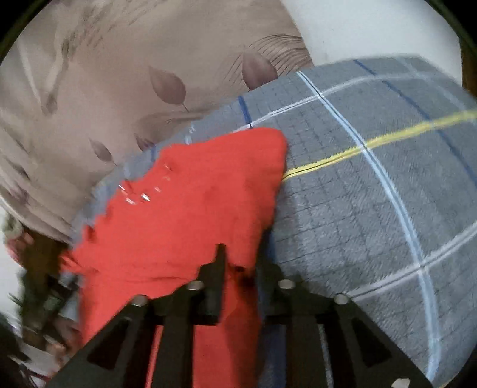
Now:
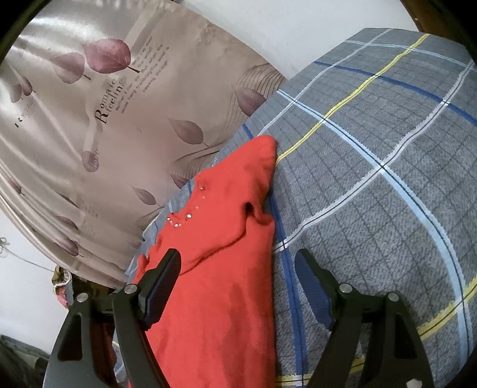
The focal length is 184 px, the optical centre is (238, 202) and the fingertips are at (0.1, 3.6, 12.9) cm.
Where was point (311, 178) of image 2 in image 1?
[334, 234]
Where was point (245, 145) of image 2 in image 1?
[244, 136]
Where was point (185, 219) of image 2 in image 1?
[141, 199]
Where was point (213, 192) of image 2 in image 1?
[185, 180]
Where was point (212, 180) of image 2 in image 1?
[185, 165]
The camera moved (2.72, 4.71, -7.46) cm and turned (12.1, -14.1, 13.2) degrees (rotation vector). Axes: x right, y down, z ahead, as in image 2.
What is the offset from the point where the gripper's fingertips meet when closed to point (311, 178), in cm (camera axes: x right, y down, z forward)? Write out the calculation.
In image 1: (334, 234)
Lens distortion: large, but it mostly cancels out here
Corrected for the turn = (334, 234) rotated by (-12.1, 14.1, -13.2) degrees = (421, 251)
Disparity in x = 421 - 311 = 110 px
Pixels from centre = 421 - 238 = 183 px
Depth = (focal length * move right - pixels from centre * move ahead) / disparity = (184 * 2.72 - 183 * (-7.46)) / 110 = (500.48 - (-1365.18)) / 110 = 1865.66 / 110 = 17.0 cm
Right of the camera ~ 7.2 cm
Down from the camera ~ -2.4 cm
From the fingertips = (right, down, depth) - fingertips = (7.2, -2.4, 17.0) - (0.1, 3.6, 12.9) = (7.1, -6.0, 4.1) cm
Would closing now pinch that exact spot? no
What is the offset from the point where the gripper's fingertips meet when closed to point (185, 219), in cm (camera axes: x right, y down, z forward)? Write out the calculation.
In image 1: (141, 199)
Lens distortion: large, but it mostly cancels out here
Corrected for the turn = (141, 199) rotated by (-12.1, 14.1, -13.2) degrees = (197, 253)
Disparity in y = 253 - 219 = 34 px
Pixels from centre = 253 - 202 = 51 px
Depth = (focal length * move down - pixels from centre * move ahead) / disparity = (184 * 4.71 - 51 * (-7.46)) / 34 = (866.64 - (-380.46)) / 34 = 1247.1 / 34 = 36.7 cm
Right of the camera ~ -10.9 cm
Down from the camera ~ 3.6 cm
From the fingertips = (right, down, depth) - fingertips = (-10.9, 3.6, 36.7) - (0.1, 3.6, 12.9) = (-11.0, 0.0, 23.8) cm
Would closing now pinch that exact spot? no
